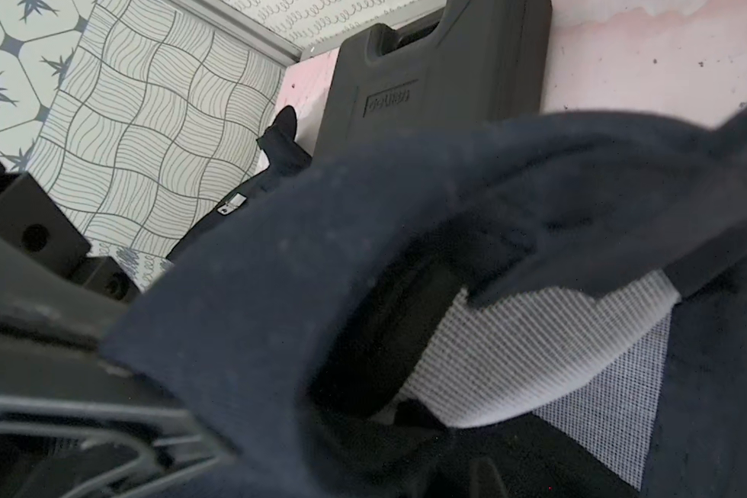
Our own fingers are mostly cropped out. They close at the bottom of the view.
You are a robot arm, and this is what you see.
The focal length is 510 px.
The left/right gap between the gripper fingers and the black case at (x=447, y=72) measures 4 mm right.
Projected onto the approach axis, the distance from the fingertips to the black case at (x=447, y=72) comes to 330 mm.
